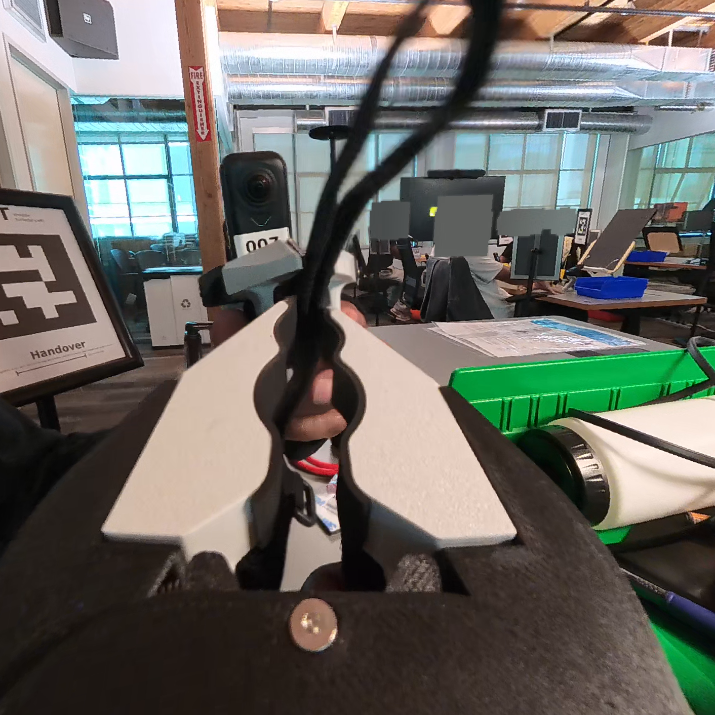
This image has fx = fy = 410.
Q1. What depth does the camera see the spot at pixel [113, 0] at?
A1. About 327.2 centimetres

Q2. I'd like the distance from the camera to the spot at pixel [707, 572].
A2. About 26.5 centimetres

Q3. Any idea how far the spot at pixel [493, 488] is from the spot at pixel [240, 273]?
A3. About 13.4 centimetres

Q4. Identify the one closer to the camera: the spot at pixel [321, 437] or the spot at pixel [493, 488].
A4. The spot at pixel [493, 488]

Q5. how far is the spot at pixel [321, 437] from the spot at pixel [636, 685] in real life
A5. About 19.0 centimetres

